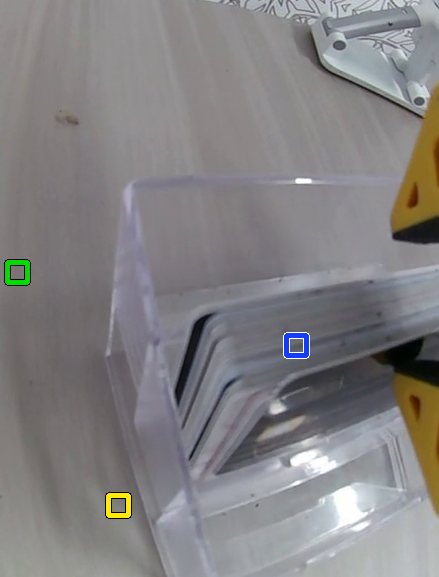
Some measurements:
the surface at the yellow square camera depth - 11.4 cm
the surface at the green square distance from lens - 13.0 cm
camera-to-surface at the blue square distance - 7.1 cm
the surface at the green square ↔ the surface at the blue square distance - 10.2 cm
